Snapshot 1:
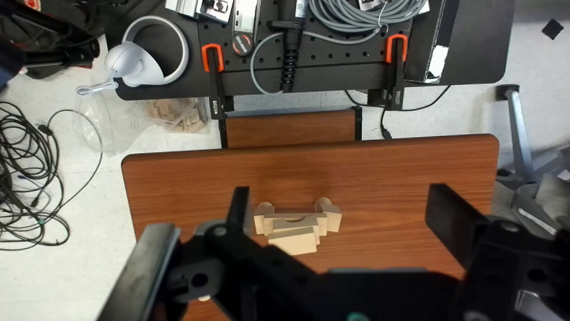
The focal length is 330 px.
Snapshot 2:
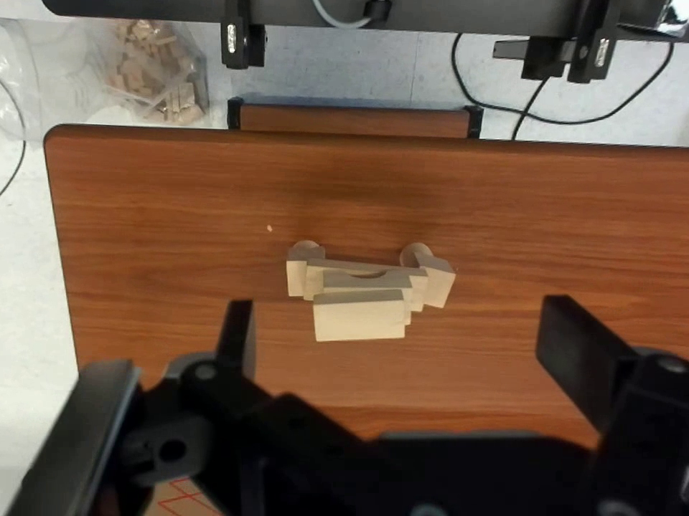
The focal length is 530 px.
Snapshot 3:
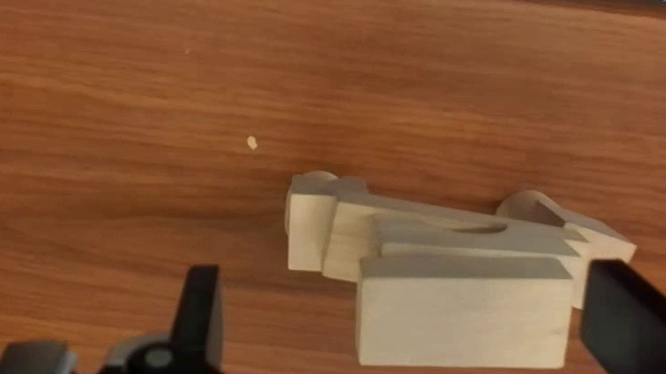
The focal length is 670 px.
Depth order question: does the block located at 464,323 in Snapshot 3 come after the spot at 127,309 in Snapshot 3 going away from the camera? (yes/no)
No.

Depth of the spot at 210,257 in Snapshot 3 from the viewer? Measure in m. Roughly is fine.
Approximately 0.31m.

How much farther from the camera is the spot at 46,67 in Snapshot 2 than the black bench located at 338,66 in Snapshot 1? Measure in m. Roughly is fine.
0.48m.

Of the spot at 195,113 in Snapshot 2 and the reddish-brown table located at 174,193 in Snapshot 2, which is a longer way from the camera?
The spot at 195,113 in Snapshot 2.

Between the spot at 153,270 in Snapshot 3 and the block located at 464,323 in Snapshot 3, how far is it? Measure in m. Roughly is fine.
Approximately 0.18m.

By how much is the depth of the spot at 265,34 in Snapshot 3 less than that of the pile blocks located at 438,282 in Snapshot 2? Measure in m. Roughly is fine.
0.11m.

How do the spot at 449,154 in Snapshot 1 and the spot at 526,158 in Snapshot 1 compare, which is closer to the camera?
The spot at 449,154 in Snapshot 1.

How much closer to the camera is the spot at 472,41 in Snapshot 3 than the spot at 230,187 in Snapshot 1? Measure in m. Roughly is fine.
0.24m.

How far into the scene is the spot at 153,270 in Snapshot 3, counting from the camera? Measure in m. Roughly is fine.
Approximately 0.32m.

